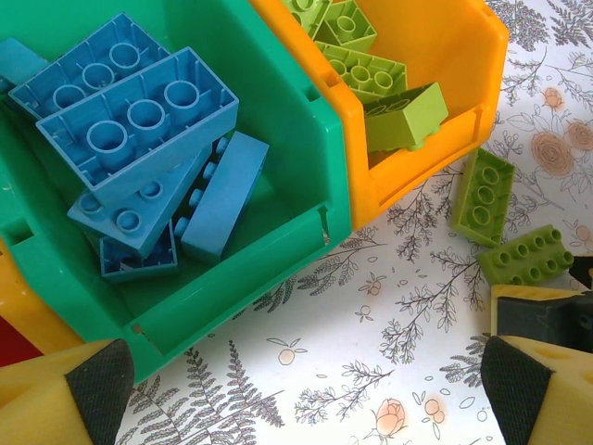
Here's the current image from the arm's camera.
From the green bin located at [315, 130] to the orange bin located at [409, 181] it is 7.5 cm.
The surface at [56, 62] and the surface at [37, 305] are 10.8 cm apart.
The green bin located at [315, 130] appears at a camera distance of 14.8 cm.
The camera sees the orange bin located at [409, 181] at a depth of 19.8 cm.
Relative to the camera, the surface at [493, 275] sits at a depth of 22.6 cm.
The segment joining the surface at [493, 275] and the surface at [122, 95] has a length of 22.5 cm.
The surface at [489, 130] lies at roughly 22.4 cm from the camera.
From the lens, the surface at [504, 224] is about 23.1 cm away.
